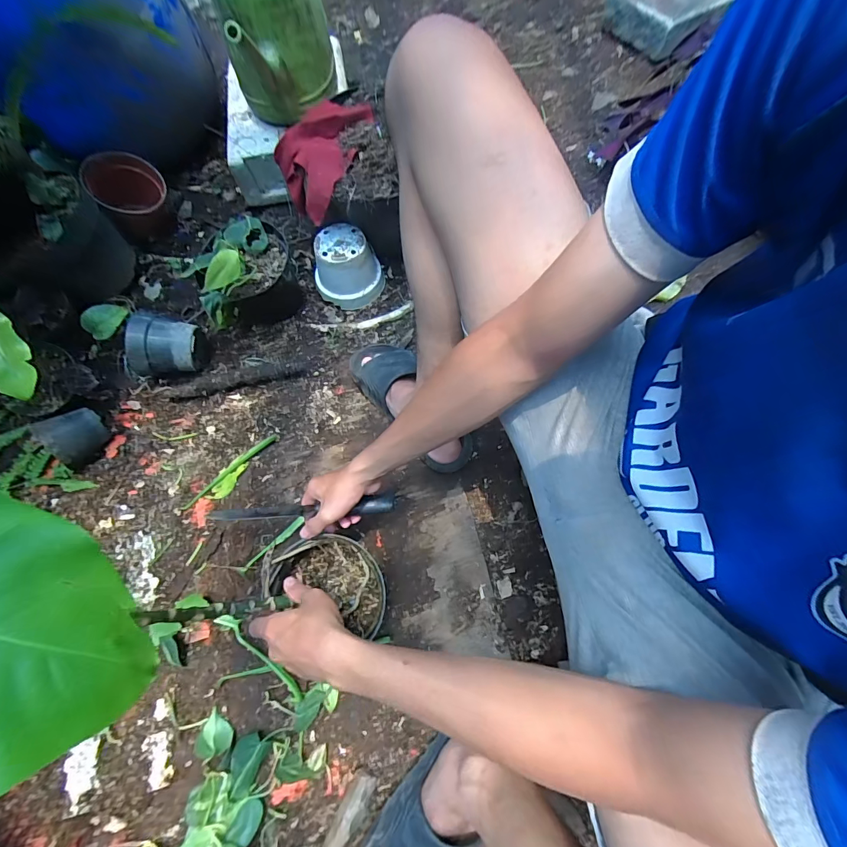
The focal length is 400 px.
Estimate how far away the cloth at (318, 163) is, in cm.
71.2
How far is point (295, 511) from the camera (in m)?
0.556
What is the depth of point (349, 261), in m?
0.736
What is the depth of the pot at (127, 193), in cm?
85.8
